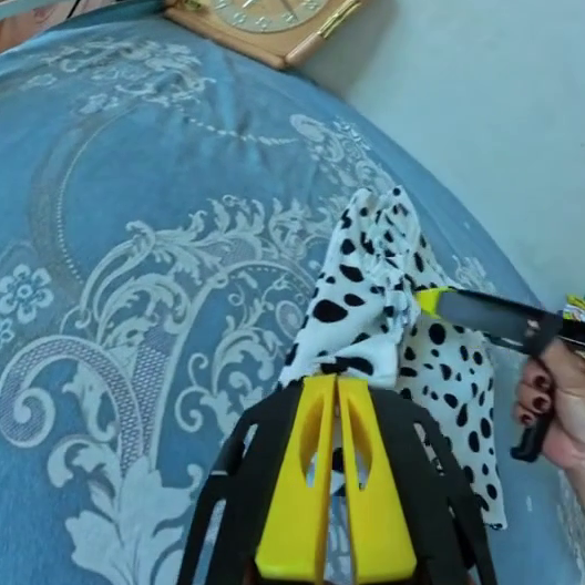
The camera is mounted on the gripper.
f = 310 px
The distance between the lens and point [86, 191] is 258mm.
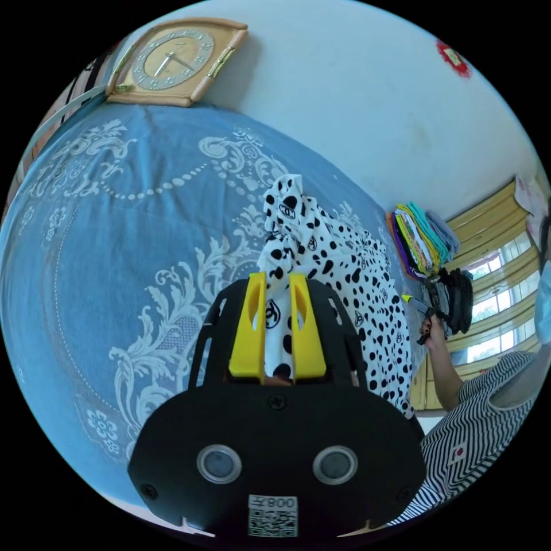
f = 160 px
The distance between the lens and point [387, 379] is 366mm.
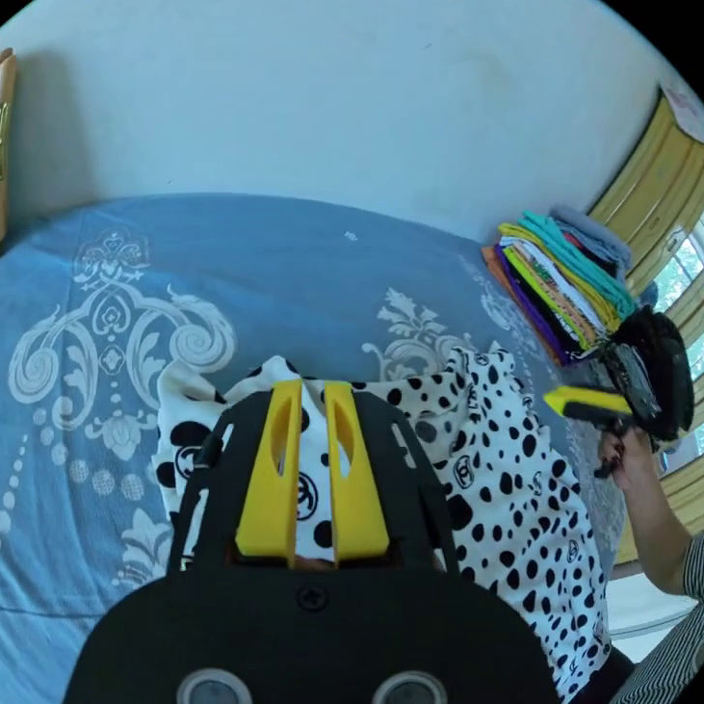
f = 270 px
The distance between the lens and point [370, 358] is 358mm.
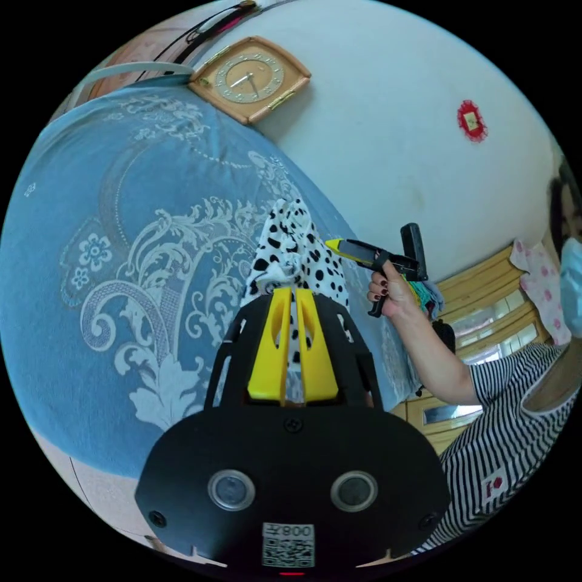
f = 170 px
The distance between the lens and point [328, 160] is 740mm.
